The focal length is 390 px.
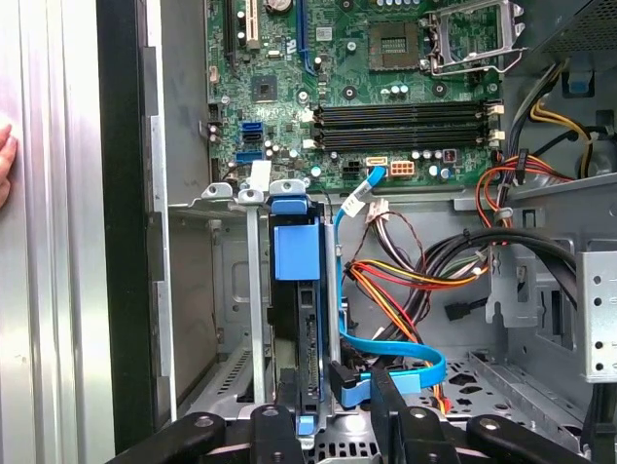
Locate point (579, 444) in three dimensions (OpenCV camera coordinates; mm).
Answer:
(133, 104, 186)

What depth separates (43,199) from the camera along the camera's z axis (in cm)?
35.3

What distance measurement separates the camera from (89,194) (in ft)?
1.16

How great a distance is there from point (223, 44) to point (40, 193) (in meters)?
0.22

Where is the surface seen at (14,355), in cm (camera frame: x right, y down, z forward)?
(-27.4, 11.5, 35.3)

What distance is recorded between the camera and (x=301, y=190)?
18.3 cm

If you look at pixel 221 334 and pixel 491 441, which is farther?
pixel 221 334

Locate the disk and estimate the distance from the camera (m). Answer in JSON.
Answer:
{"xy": [306, 340], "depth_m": 0.189}

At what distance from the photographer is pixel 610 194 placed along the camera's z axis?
7.90 inches

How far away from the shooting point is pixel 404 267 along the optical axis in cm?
30.2

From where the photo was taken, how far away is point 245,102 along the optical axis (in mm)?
326

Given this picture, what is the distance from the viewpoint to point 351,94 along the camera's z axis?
0.32 m

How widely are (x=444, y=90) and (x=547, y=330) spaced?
0.720 ft

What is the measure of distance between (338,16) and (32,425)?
46.0 centimetres

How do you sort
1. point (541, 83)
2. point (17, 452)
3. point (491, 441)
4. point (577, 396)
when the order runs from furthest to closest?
1. point (17, 452)
2. point (541, 83)
3. point (577, 396)
4. point (491, 441)

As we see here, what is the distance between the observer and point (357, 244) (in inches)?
13.07

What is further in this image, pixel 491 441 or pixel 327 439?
pixel 327 439

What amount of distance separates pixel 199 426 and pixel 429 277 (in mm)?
196
